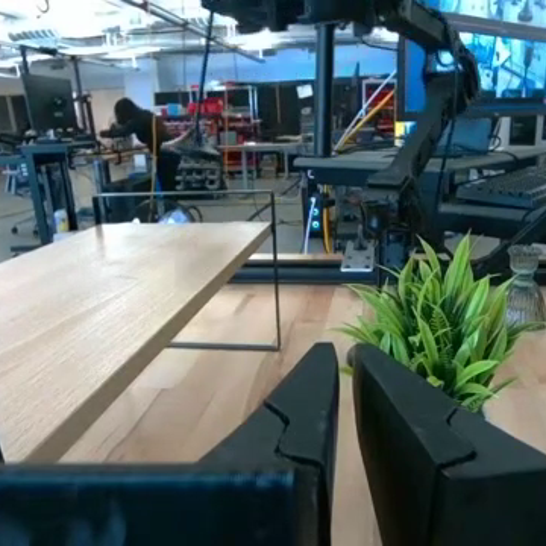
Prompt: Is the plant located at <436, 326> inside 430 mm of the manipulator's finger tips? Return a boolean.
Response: True

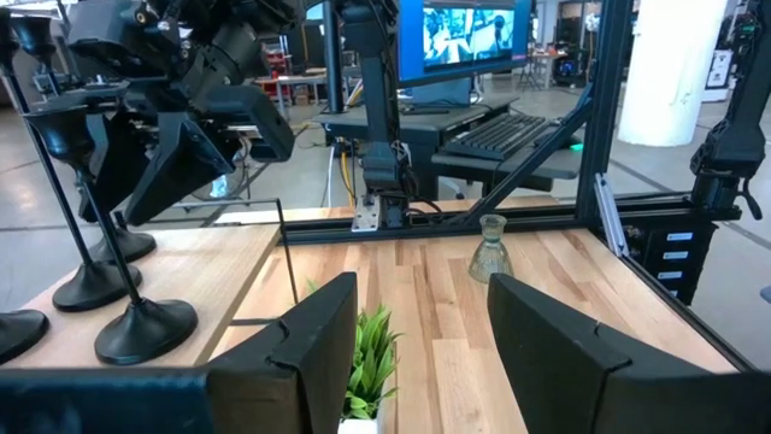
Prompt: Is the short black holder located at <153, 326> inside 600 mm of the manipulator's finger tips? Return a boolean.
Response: True

